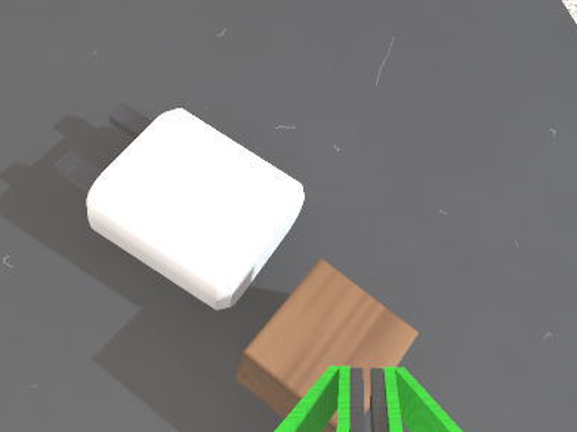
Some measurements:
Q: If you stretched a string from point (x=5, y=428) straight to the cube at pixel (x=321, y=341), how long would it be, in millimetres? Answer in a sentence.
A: A straight line from point (x=5, y=428) to the cube at pixel (x=321, y=341) would be 83 mm long.
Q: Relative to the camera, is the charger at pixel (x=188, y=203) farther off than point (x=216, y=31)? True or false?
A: false
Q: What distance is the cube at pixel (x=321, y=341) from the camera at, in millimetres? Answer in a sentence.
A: Seen from the camera, the cube at pixel (x=321, y=341) lies at a depth of 150 mm.
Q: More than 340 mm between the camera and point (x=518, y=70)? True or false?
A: false
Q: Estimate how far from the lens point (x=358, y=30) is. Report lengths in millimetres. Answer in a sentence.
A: From the viewpoint of this photo, point (x=358, y=30) is 239 mm away.
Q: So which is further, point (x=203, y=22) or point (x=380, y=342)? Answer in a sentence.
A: Between point (x=203, y=22) and point (x=380, y=342), the greater distance from the camera belongs to point (x=203, y=22).
